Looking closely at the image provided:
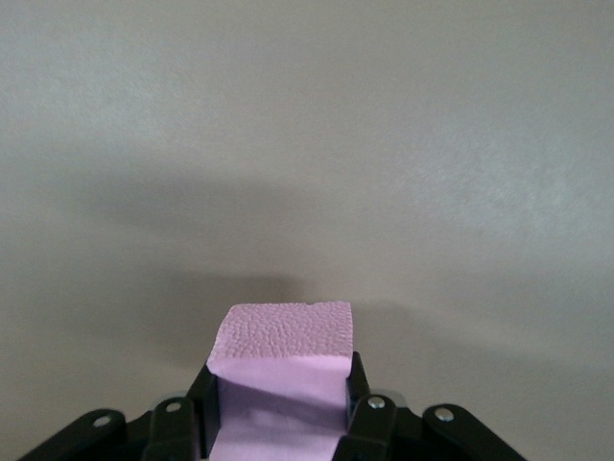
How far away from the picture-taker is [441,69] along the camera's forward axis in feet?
0.740

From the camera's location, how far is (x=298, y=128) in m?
0.236

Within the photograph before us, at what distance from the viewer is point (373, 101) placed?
0.231 meters

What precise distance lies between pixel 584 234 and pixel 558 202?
2.7cm

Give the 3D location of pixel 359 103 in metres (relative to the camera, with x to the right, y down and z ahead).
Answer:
(0.031, -0.080, 0.231)

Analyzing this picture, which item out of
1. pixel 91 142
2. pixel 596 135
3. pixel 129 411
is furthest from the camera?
pixel 129 411

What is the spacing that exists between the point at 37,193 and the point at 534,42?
335mm

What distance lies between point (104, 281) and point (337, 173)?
0.581ft

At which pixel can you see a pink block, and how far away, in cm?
[283, 370], 13.3 cm

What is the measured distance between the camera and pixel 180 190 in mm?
246

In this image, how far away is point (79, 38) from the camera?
0.781 ft

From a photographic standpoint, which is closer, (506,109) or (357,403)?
(357,403)

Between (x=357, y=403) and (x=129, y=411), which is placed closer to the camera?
(x=357, y=403)

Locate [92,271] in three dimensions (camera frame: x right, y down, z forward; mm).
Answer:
(-151, 27, 257)

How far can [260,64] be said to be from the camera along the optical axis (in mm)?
232

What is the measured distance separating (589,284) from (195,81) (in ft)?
0.932

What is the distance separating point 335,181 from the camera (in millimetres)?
238

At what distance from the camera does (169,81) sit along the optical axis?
237 millimetres
